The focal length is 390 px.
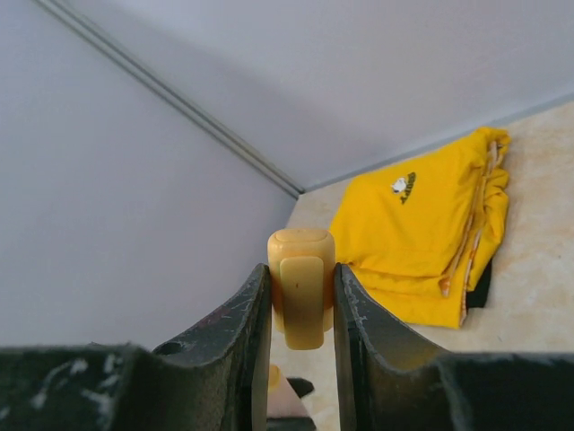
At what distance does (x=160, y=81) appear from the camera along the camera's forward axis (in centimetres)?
89.2

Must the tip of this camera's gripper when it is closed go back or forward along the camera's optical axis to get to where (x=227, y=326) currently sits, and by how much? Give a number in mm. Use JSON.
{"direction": "back", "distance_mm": 61}

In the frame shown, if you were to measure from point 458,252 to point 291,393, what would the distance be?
34.2 centimetres

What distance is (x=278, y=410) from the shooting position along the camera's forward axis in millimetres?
199

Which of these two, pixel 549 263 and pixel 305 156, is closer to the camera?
pixel 549 263

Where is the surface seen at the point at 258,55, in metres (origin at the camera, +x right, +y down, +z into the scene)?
(-0.051, -0.294, 0.720)

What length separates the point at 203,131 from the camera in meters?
0.950

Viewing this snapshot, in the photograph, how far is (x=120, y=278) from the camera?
31.38 inches

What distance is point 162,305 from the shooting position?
0.831 m

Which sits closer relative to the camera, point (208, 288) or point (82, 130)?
point (82, 130)

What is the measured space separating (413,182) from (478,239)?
0.144m

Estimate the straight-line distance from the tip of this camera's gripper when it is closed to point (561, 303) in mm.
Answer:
356

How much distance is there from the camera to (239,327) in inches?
3.42

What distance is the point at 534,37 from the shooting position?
48.9 cm

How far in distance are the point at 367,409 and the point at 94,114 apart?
892 millimetres

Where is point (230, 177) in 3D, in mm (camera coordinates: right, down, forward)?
(-138, -93, 968)

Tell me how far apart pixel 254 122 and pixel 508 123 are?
0.529m

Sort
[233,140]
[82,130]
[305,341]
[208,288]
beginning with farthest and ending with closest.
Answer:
[233,140] > [208,288] > [82,130] > [305,341]

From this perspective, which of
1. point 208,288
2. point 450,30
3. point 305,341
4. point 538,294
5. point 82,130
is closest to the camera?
point 305,341

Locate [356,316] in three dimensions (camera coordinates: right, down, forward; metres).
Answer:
(0.017, 0.025, 0.093)

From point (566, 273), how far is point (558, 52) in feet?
1.014

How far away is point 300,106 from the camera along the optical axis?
78.7 centimetres

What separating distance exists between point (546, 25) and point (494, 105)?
144 mm

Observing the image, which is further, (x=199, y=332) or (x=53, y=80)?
(x=53, y=80)

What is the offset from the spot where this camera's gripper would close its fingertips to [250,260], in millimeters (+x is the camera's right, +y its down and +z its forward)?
(-95, 90, 817)

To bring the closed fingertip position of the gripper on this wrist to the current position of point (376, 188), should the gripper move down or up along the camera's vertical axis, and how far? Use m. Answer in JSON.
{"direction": "up", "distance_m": 0.066}

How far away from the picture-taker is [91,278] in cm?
77.1
